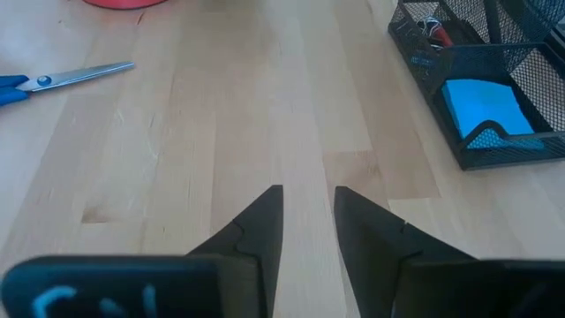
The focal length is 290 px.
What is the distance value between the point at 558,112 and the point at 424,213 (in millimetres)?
180

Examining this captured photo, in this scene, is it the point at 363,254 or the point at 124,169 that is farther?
the point at 124,169

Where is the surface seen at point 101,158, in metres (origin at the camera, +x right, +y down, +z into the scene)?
(-0.152, 0.000, 0.240)

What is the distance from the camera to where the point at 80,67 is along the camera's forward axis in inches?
11.63

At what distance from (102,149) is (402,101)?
287 millimetres

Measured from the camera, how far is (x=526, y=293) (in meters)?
0.035

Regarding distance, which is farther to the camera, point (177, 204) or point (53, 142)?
point (53, 142)

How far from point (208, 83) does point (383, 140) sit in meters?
0.181

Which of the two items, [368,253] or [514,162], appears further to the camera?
[514,162]

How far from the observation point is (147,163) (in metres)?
0.240

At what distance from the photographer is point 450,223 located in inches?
8.88

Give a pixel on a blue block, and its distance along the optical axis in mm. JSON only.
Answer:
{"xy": [481, 105], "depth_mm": 275}

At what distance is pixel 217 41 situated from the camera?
12.98 inches

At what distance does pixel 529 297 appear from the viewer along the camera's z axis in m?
0.036

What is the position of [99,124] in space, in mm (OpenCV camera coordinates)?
(-165, -30, 258)

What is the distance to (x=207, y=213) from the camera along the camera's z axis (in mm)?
220

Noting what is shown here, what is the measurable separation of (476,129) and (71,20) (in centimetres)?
44.1

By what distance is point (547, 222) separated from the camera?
0.230 meters
